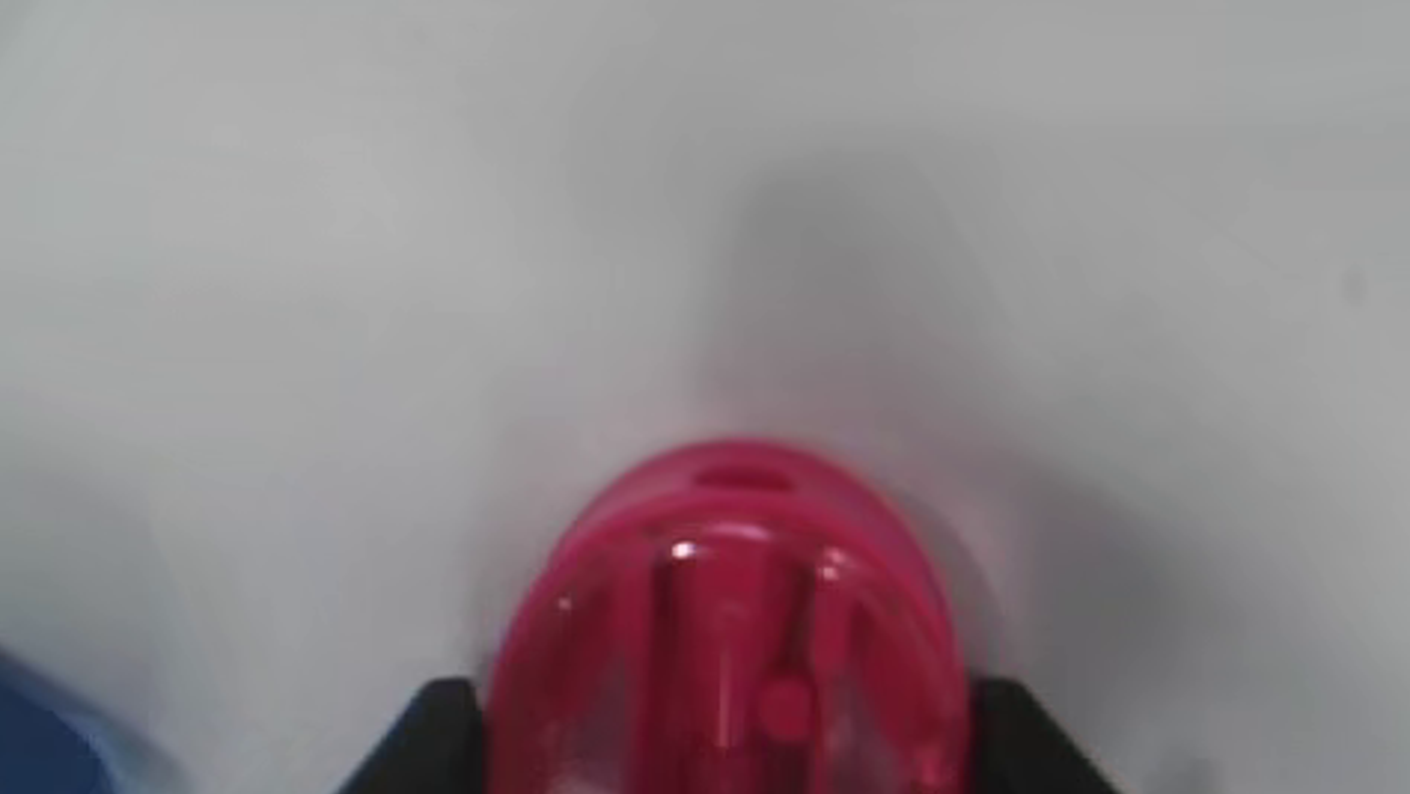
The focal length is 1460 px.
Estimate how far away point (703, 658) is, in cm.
10.6
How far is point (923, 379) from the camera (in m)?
0.117
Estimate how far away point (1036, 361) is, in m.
0.115
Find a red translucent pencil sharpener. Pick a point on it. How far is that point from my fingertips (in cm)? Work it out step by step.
Where the fingertips would meet: at (711, 721), depth ~ 12.1 cm
Red translucent pencil sharpener: at (730, 718), depth ~ 10.6 cm
Ahead = object depth - fingertip depth = 10.6 - 12.1 = -1.5 cm
Right of the fingertips ~ 0.2 cm
Down from the fingertips ~ -0.3 cm
Straight-line distance = sqrt(ahead**2 + right**2 + down**2) = sqrt((-1.5)**2 + 0.2**2 + (-0.3)**2) = 1.5 cm
